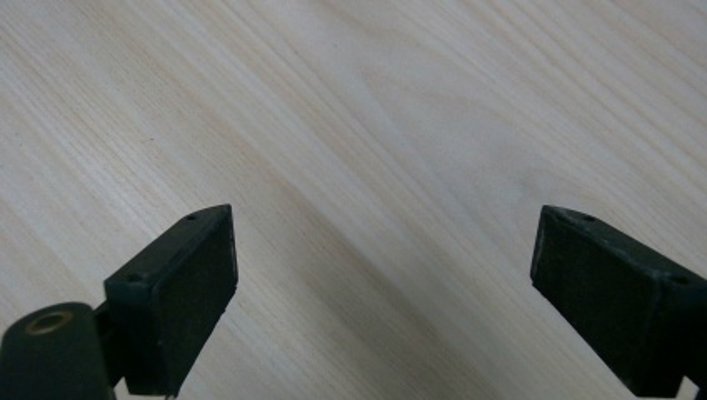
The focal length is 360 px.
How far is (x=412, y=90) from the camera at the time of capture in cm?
14.3

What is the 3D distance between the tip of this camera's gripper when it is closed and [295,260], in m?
0.040

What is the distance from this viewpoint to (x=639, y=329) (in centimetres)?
6.4

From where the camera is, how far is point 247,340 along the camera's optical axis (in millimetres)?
130

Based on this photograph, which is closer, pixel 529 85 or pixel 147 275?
pixel 147 275

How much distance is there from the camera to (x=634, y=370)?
66 millimetres

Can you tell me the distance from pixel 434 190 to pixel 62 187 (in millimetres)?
142

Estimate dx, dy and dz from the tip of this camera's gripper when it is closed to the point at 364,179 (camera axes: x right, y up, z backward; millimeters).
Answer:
(-4, 14, -26)

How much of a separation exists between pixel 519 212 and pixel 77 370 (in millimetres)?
135

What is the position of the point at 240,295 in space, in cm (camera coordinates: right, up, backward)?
(-4.1, -3.5, -13.2)

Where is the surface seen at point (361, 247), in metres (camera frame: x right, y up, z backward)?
(0.003, -0.018, -0.135)

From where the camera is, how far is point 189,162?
0.455 ft

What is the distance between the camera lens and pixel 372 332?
0.131m

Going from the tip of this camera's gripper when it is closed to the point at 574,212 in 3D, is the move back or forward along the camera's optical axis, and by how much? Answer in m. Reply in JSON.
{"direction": "back", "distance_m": 0.026}

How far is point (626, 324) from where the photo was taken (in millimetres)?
67

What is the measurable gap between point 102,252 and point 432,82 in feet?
0.465

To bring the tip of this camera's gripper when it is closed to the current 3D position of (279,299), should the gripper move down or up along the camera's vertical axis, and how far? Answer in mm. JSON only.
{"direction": "down", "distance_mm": 30}

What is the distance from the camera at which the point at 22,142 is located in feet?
0.457

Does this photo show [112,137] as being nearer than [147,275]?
No

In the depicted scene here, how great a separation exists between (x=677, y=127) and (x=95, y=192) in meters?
0.228

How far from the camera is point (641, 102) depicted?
0.144 m

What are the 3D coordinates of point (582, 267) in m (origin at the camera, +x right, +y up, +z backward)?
(0.050, -0.015, -0.078)

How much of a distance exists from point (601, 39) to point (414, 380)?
0.505 ft

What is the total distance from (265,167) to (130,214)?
0.054 metres
